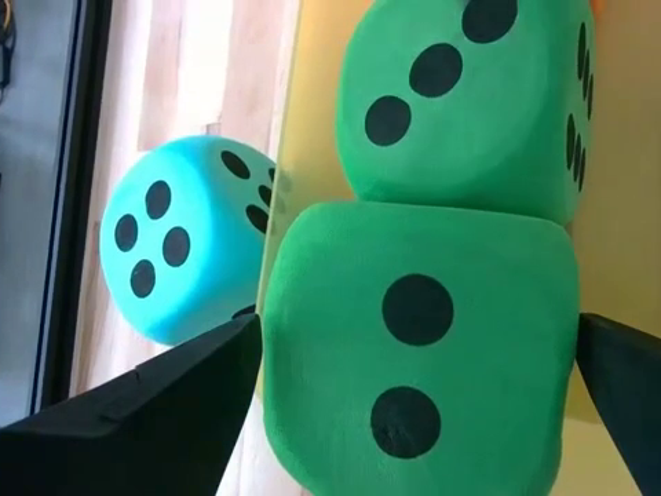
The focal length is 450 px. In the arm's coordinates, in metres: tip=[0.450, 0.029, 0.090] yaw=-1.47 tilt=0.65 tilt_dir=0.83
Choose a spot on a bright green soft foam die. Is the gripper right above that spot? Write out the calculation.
Bright green soft foam die: pixel (417, 364)
Going straight down, the gripper lands at: (421, 330)
Gap right in the image ≈ 0.001 m
Gap up in the image ≈ -0.007 m
Image right, in the arm's axes = (cos(yaw), sin(yaw)) = (cos(-1.47), sin(-1.47)) = (0.101, -0.995)
Image up, in the arm's axes = (-sin(yaw), cos(yaw)) = (0.995, 0.101)
Move = gap right × image right + gap up × image up = 0.001 × (0.101, -0.995) + (-0.007) × (0.995, 0.101) = (-0.007, -0.002) m
Target = tip + move = (0.450, 0.029) + (-0.007, -0.002) = (0.443, 0.027) m
Distance to move = √((-0.007)² + (-0.002)²) = 0.007 m
Lined up (within 0.02 m)? 0.007 < 0.02, so yes
